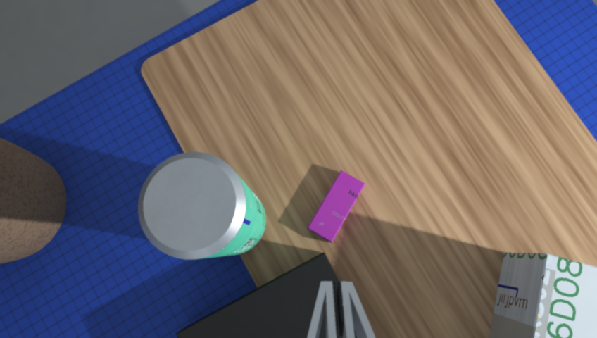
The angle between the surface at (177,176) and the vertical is 90 degrees.
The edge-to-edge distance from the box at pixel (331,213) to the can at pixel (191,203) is 0.032 m.
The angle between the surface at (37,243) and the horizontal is 84 degrees.
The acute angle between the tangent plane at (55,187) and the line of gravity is 6 degrees.
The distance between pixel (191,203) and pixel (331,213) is 0.145 m.
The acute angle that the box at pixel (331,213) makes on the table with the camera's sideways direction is 59 degrees.
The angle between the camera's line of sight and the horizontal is 80 degrees.
